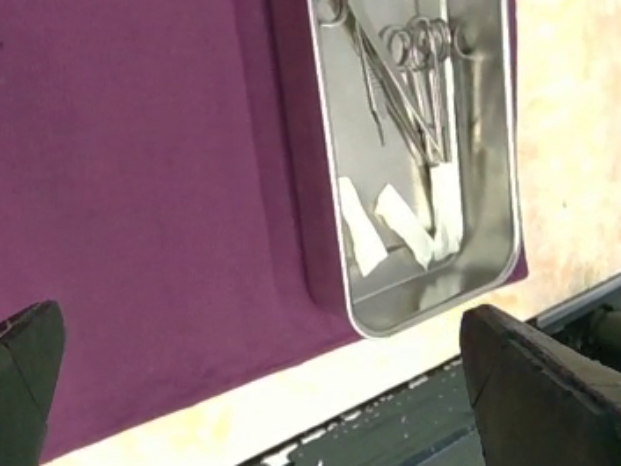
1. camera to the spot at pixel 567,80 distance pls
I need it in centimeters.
The spot at pixel 567,80 sits about 57.7 centimeters away.
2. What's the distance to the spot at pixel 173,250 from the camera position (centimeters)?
36.7 centimeters or so.
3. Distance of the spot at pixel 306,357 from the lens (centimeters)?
Maybe 43.3 centimeters.
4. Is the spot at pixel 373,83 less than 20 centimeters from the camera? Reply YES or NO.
NO
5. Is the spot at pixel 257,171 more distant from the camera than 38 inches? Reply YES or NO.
NO
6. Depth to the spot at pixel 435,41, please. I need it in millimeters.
I'd estimate 467 millimeters.
